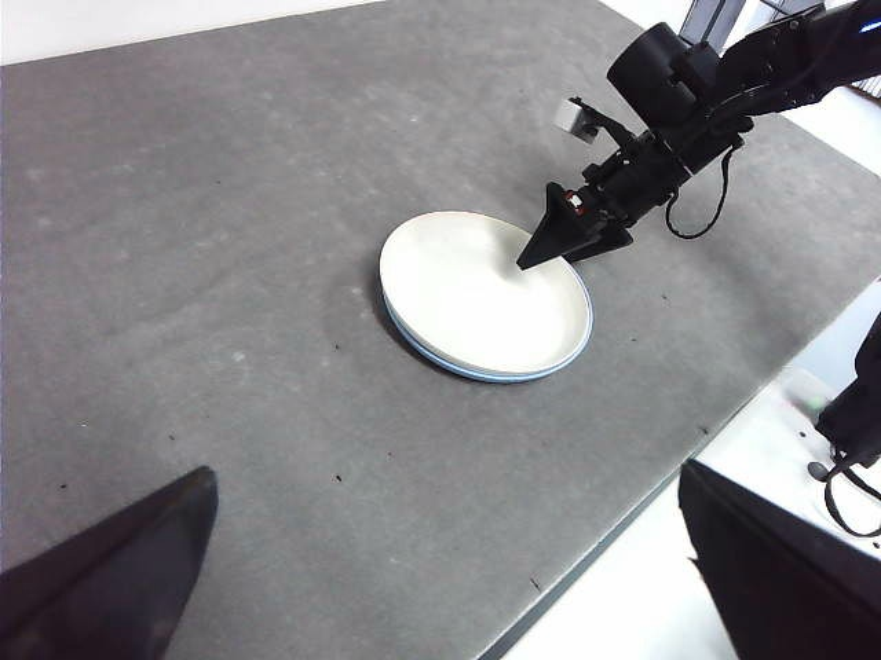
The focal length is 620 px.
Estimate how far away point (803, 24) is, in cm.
43.1
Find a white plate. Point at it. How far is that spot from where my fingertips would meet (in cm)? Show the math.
Where the fingertips would meet: pixel (455, 480), depth: about 12.3 cm
White plate: pixel (490, 316), depth: about 57.7 cm
Forward = object depth - fingertip depth = 57.7 - 12.3 = 45.4 cm
Right of the fingertips: about 3.6 cm
Down from the fingertips: about -4.2 cm
Total distance = sqrt(forward^2 + right^2 + down^2) = sqrt(45.4^2 + 3.6^2 + (-4.2)^2) = 45.7 cm
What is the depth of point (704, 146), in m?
0.501
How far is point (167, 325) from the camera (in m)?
0.519
